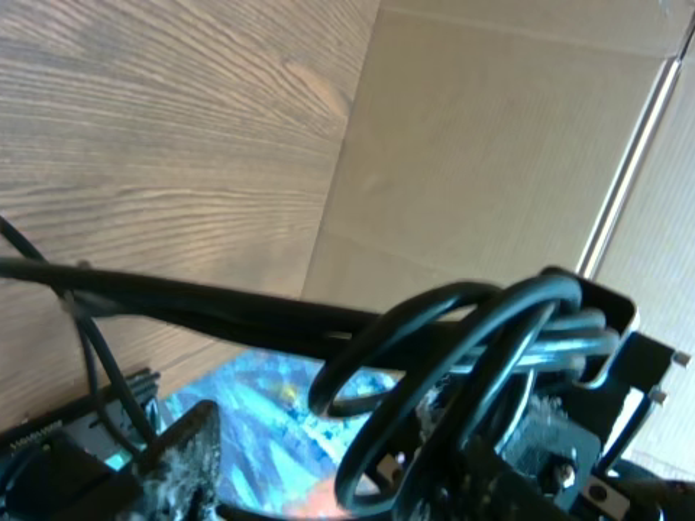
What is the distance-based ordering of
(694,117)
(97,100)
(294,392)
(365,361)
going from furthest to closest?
1. (294,392)
2. (694,117)
3. (97,100)
4. (365,361)

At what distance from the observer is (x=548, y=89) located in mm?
705

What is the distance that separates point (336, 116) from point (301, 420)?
0.588 meters

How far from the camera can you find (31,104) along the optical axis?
29.8 centimetres

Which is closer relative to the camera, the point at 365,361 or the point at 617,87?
the point at 365,361

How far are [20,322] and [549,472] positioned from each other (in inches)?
14.37

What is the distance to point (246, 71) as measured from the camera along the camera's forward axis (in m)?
0.501

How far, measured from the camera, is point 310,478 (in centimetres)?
95.2

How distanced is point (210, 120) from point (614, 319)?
40.6cm

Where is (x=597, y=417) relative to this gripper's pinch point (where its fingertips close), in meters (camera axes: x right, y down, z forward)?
(0.105, 0.029, 0.096)

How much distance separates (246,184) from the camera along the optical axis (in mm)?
577

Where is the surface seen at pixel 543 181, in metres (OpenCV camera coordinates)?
(0.296, -0.120, 0.724)

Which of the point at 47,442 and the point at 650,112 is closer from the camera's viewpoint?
the point at 47,442

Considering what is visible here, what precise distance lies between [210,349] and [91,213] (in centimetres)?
30.3

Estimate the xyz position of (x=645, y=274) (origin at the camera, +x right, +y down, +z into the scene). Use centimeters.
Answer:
(43.0, 2.0, 69.4)

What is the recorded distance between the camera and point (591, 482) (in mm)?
181

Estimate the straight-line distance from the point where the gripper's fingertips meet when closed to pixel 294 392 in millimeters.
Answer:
883

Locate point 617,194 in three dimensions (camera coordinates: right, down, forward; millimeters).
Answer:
(390, -95, 692)

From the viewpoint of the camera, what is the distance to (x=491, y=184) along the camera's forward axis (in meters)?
0.750

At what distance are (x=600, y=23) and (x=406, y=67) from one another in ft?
0.919

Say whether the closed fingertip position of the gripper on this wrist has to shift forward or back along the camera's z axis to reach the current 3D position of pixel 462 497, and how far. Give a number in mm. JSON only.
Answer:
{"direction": "back", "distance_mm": 23}

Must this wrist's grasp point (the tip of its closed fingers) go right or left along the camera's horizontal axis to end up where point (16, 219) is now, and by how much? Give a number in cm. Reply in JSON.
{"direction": "left", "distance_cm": 22.4}

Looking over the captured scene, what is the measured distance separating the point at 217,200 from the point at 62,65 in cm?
23.5

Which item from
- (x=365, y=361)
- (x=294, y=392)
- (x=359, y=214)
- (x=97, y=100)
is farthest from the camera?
(x=294, y=392)

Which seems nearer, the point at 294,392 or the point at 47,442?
the point at 47,442

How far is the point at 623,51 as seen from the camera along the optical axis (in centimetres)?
66.8

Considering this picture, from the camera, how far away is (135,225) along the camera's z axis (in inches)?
16.62
